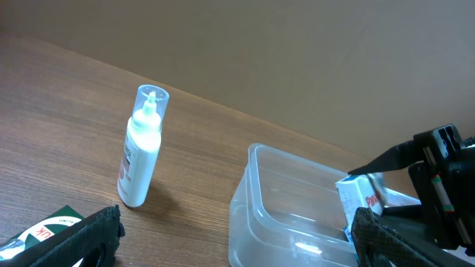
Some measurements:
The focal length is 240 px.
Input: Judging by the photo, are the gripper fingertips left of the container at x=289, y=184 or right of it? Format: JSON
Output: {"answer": "left"}
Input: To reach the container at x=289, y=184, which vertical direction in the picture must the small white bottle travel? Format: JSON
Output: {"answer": "down"}
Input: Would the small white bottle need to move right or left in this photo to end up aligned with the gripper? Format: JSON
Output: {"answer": "right"}
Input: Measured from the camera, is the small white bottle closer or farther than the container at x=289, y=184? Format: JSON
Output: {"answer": "closer"}
